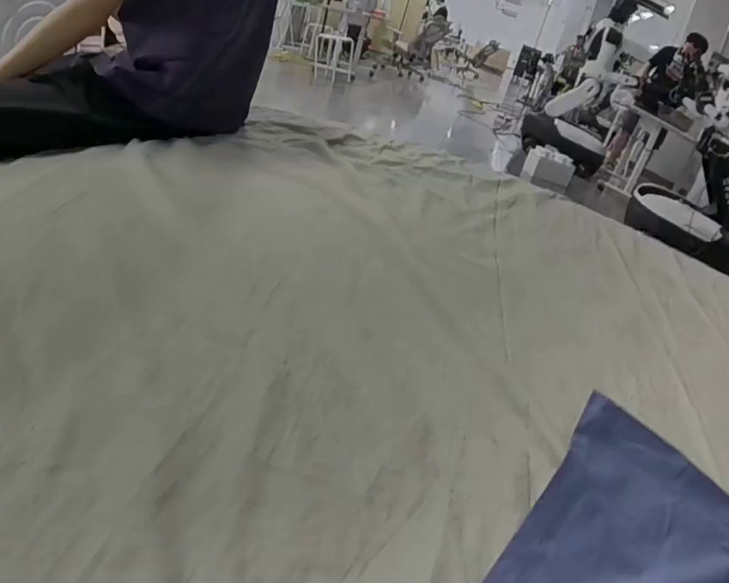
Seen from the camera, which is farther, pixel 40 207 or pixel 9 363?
pixel 40 207

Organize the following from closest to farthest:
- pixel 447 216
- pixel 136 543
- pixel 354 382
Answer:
pixel 136 543, pixel 354 382, pixel 447 216

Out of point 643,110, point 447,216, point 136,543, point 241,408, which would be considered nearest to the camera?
point 136,543

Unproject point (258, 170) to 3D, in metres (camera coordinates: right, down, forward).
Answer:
(-0.139, -0.164, 0.636)

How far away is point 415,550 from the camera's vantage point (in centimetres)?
22.0

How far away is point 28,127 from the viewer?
1.854 ft

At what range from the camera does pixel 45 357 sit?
27.3cm

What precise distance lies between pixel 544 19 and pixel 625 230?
6149 mm

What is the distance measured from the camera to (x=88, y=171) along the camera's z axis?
0.54 m

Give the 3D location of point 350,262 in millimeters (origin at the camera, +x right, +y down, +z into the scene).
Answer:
(-13, -28, 463)

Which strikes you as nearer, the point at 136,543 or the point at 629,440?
the point at 136,543

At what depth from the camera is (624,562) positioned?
23.3 cm

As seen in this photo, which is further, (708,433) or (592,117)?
(592,117)

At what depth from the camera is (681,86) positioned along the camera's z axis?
235.2 centimetres

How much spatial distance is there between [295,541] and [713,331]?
66.7 centimetres

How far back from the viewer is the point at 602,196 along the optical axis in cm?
340.6

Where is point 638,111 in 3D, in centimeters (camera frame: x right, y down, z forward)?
(211.3, -151.7, 337.6)

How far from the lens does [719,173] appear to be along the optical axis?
2.25 meters

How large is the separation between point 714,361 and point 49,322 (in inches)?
27.48

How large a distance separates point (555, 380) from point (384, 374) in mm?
151

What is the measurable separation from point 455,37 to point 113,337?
21.889 ft

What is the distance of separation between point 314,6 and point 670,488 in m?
6.34

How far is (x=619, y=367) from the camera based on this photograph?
429mm
